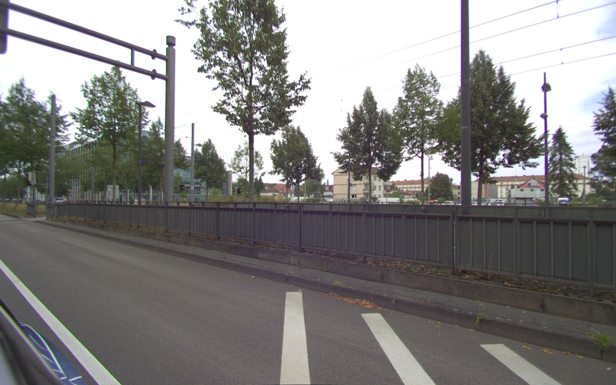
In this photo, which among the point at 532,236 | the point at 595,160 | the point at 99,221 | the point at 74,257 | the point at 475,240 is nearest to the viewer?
the point at 532,236

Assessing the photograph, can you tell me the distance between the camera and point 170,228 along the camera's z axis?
970cm

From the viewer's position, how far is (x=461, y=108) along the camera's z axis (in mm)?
4380

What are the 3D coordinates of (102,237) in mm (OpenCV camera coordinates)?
(-7387, 1654, 11752)

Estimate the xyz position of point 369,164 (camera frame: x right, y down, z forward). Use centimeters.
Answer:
(654, -257, 3174)

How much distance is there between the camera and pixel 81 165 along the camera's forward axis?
180 ft

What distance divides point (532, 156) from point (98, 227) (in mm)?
28421

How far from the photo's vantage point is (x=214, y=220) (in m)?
8.24

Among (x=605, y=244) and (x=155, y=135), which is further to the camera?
(x=155, y=135)

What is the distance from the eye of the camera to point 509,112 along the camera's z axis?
23.0m

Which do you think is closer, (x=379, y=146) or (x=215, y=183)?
(x=379, y=146)

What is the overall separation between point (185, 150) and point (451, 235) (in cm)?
3879

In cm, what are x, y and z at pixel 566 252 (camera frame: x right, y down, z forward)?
(295, 67, 359)

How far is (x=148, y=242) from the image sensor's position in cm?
978

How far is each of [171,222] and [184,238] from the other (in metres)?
1.21

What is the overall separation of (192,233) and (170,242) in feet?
3.23

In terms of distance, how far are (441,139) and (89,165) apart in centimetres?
5130

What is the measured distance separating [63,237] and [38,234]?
8.51ft

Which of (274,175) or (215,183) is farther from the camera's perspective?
(215,183)

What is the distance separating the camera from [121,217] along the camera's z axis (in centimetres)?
1242

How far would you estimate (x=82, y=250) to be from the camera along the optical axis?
9.48 m

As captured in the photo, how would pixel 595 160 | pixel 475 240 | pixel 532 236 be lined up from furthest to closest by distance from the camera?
pixel 595 160 > pixel 475 240 > pixel 532 236

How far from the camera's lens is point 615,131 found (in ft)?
65.9
